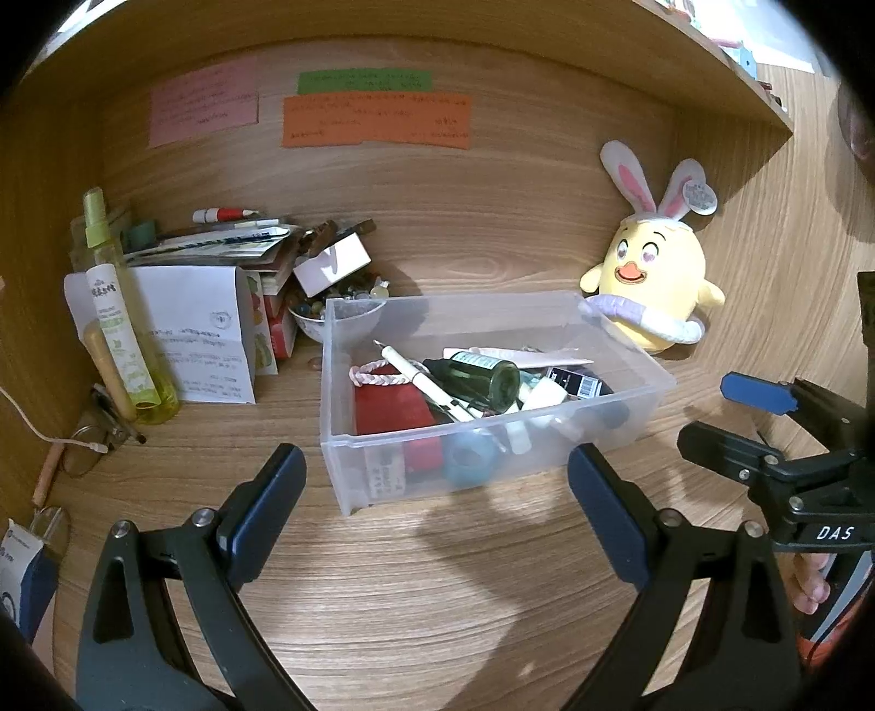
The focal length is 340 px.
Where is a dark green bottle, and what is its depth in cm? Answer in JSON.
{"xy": [484, 381], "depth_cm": 24.7}
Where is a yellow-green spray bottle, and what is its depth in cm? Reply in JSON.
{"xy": [150, 388], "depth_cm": 21.5}
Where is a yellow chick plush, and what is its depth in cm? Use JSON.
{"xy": [651, 282], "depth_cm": 32.1}
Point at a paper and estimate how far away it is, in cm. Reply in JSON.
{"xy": [344, 117], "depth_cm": 28.2}
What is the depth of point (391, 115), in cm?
29.1
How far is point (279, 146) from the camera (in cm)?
28.3
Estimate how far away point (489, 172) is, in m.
0.349
